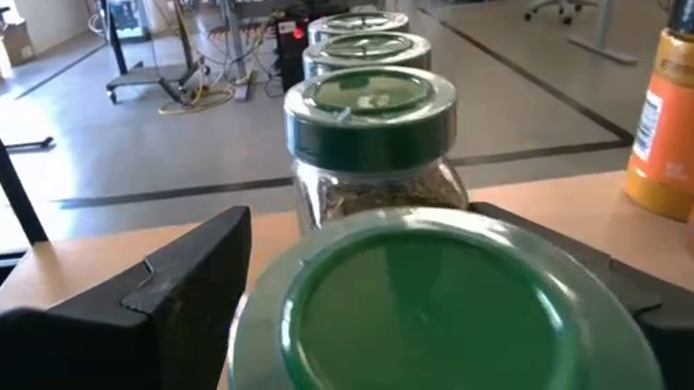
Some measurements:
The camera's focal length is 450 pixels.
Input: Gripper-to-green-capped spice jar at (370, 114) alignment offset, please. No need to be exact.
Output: 3 millimetres right and 26 millimetres up
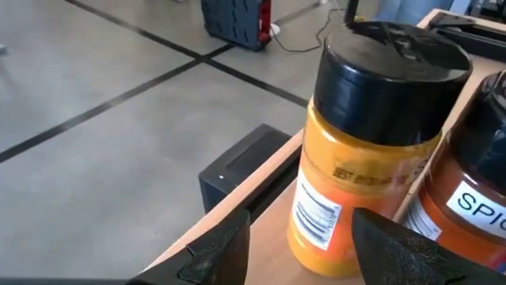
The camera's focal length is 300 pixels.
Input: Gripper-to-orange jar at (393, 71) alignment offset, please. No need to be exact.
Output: 24 millimetres right and 53 millimetres up
